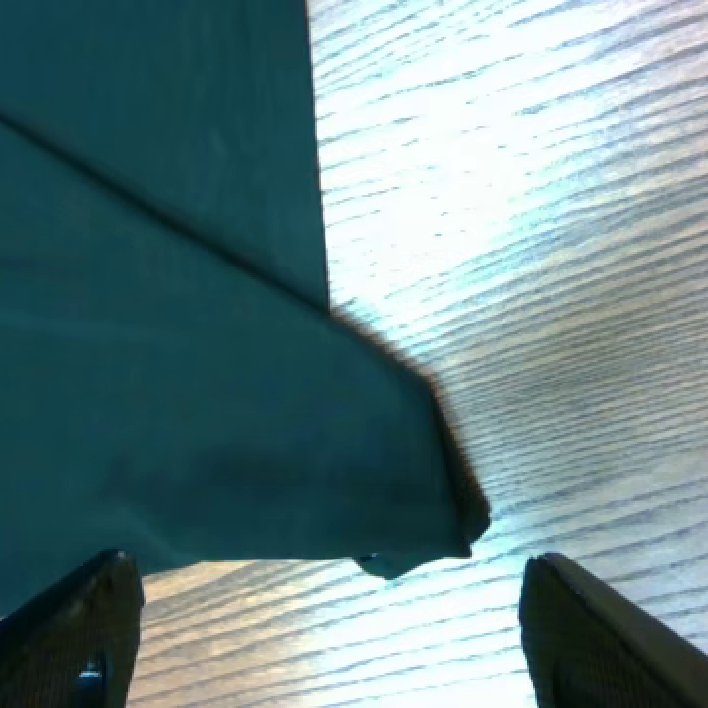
The straight-line distance between the gripper tips and the fabric located at (40, 374) is 231 mm.
